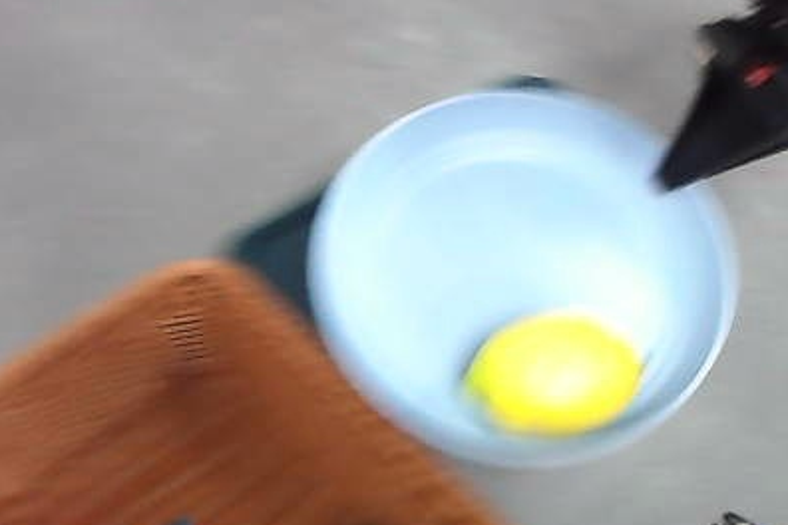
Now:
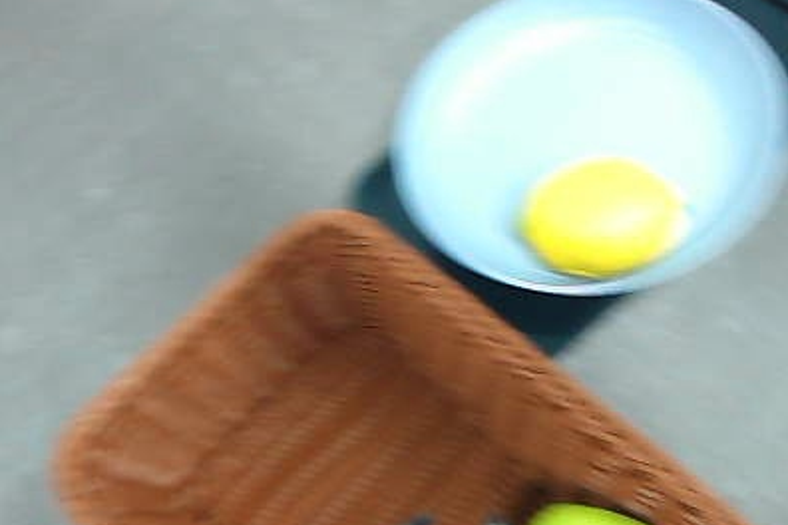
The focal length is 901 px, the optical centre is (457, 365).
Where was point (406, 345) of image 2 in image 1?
[259, 393]
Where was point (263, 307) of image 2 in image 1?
[121, 342]
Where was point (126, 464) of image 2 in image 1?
out of view
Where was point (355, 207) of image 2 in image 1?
[227, 266]
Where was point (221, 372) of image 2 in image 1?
[73, 397]
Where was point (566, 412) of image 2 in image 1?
[398, 464]
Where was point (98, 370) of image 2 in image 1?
out of view
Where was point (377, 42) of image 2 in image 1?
[269, 126]
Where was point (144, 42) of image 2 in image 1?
[42, 86]
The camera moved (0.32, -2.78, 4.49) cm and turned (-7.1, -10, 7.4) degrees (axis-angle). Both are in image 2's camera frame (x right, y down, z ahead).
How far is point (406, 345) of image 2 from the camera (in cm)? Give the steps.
Same point in image 1: (259, 393)
Lens distortion: small
With the camera's turn undone = (259, 393) rotated by (7.1, 10, -7.4) degrees = (417, 297)
Parallax in y = 297 - 345 = -48 px
Pixels from centre = 297 - 365 = -68 px
Depth = (focal length × move down - pixels from centre × move ahead) / parallax = (901 × (-2.78) - (-68) × 4.49) / (-48) = (-2504.78 - (-305.32)) / (-48) = -2199.46 / (-48) = 45.8 cm
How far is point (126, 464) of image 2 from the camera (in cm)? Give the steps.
Same point in image 1: out of view, so can't triangulate
Depth ≈ 44.0 cm
